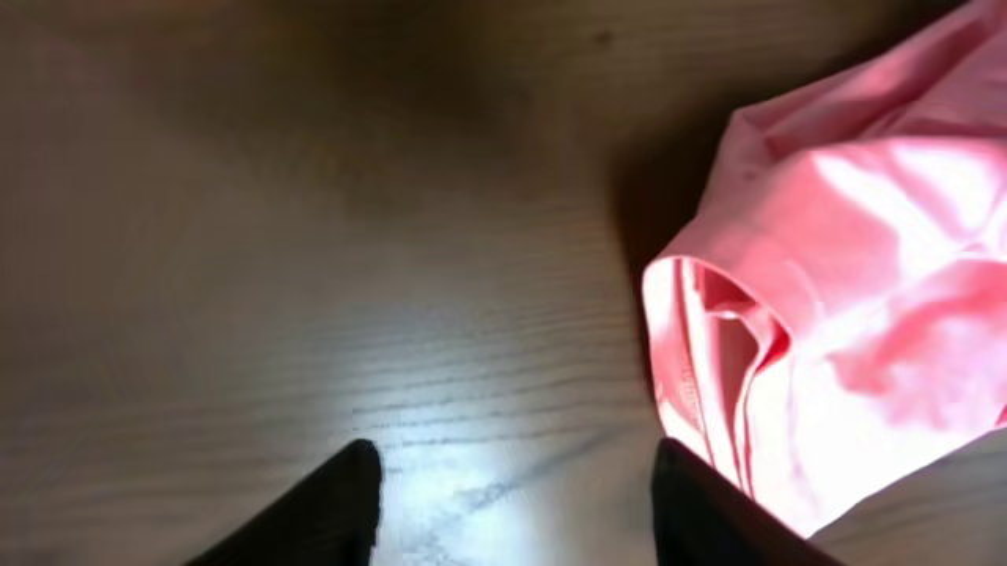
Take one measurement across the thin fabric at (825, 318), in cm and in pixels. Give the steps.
True size ≈ 20.0 cm
Opposite edges: (825, 80), (825, 524)
Apparent size = 524 − 80 = 444 px
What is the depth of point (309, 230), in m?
0.189
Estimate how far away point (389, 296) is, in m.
0.198
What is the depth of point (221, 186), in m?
0.181
